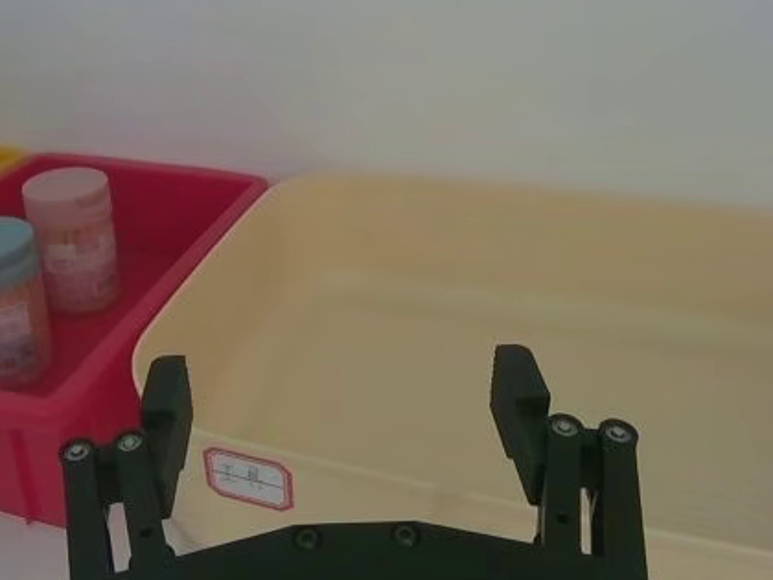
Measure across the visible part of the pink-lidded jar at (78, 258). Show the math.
Real span ≈ 8.9 cm
Edge pixels: (61, 168), (89, 310)
Span in the image = sqrt((89 - 61)^2 + (310 - 168)^2) = 145 px
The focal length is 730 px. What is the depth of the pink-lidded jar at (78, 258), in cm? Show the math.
Distance = focal length * real span / span in the image = 730 * 8.9 / 145 = 44.8 cm
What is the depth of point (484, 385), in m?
0.388
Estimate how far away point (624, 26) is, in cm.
37.1
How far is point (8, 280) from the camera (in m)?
0.356
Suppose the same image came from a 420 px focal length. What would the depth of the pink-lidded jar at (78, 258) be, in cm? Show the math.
Distance = focal length * real span / span in the image = 420 * 8.9 / 145 = 25.8 cm
